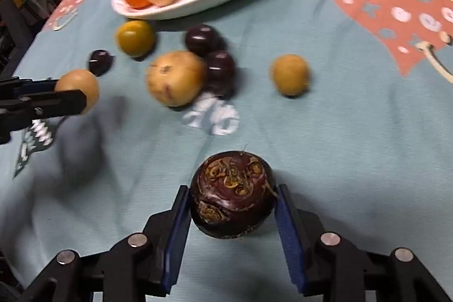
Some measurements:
1. If this photo were printed on clear film and viewed from the back, would the small yellow fruit at x=289, y=71 be on the right or left of the small yellow-brown fruit at x=175, y=77? Return JSON.
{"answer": "left"}
2. To widen the gap between the small yellow-brown fruit at x=175, y=77 and the small yellow fruit at x=289, y=71 by nudging only the small yellow fruit at x=289, y=71, which side of the small yellow fruit at x=289, y=71 do you touch, left or right, in the camera's view? Return JSON.
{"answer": "left"}
